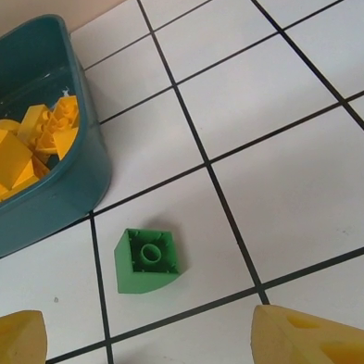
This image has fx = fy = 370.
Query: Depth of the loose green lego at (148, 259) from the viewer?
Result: 23.5 centimetres
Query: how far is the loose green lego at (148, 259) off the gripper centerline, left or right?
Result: 0.4 centimetres to the right
